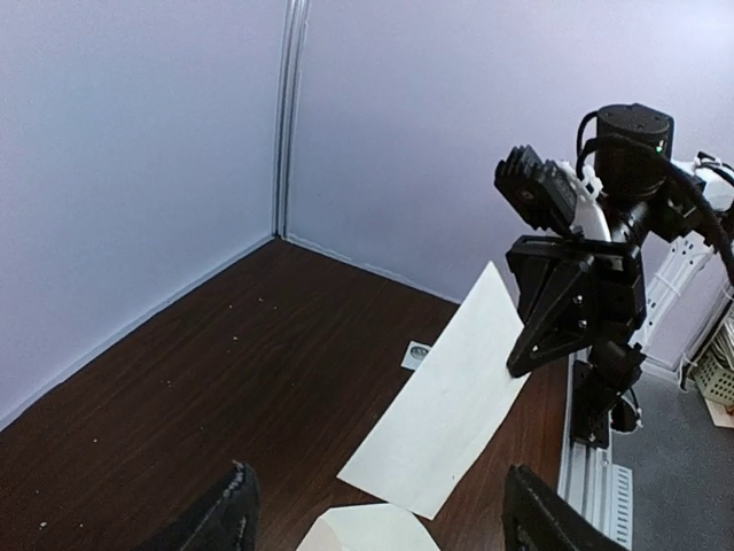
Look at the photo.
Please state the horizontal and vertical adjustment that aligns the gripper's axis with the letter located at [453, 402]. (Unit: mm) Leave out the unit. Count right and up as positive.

38, -47

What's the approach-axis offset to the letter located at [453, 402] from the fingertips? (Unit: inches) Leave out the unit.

3.5

